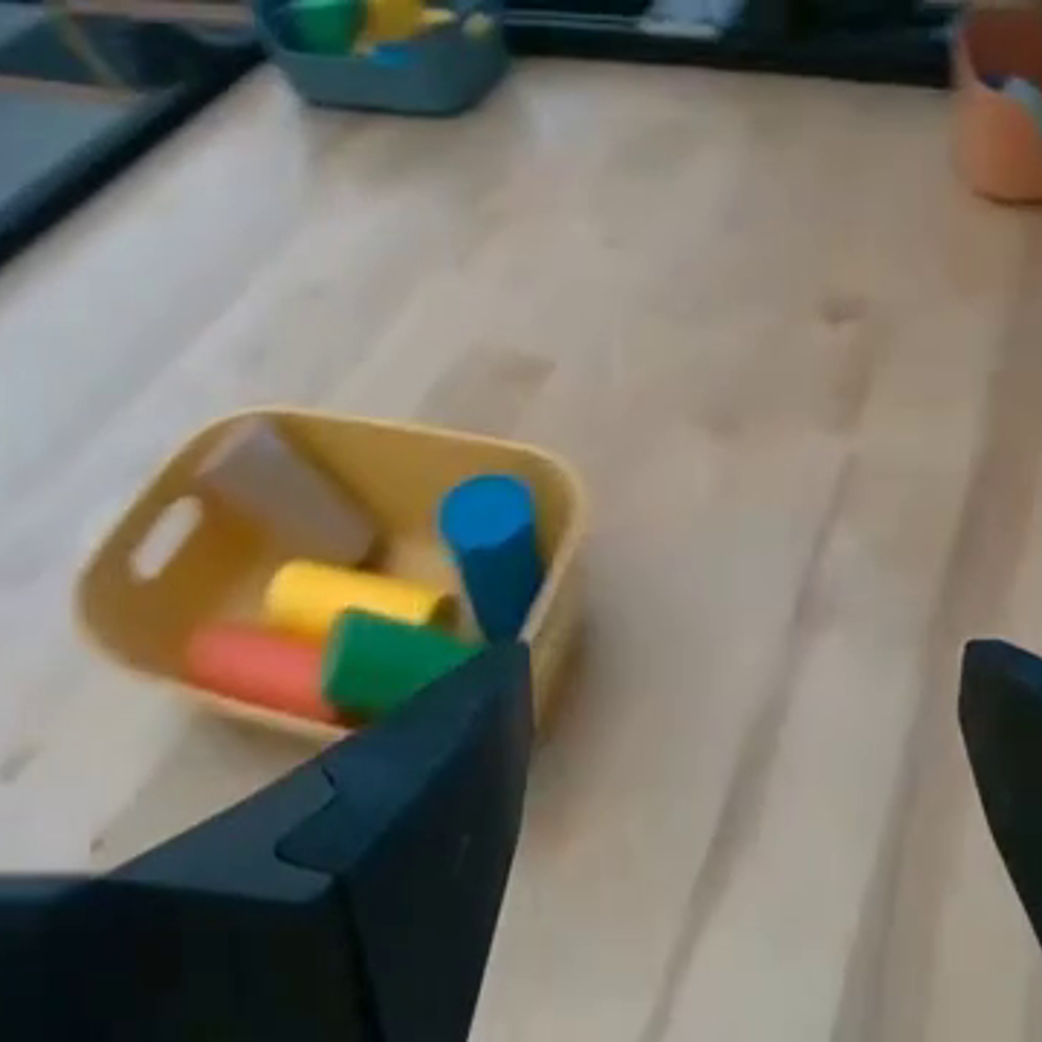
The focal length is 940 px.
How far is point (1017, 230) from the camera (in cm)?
46.2
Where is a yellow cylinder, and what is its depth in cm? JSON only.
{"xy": [314, 591], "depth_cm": 31.9}
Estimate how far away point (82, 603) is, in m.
0.288
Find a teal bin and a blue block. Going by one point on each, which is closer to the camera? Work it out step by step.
Teal bin: at (429, 73), depth ≈ 55.9 cm
Blue block: at (487, 510), depth ≈ 29.3 cm
Compare the depths: 29.3 < 55.9
Closer to the camera: blue block
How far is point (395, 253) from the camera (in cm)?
49.9
